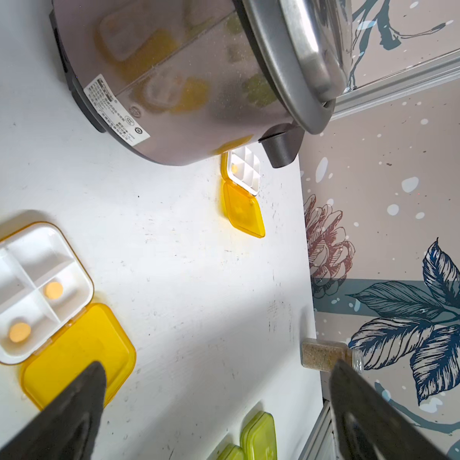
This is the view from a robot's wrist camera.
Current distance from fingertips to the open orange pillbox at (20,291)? roughly 6.0 inches
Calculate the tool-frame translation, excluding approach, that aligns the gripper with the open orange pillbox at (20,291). left 5.2 inches, down 1.1 inches
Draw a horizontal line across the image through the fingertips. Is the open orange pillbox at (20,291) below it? no
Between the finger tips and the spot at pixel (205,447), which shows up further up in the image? the finger tips
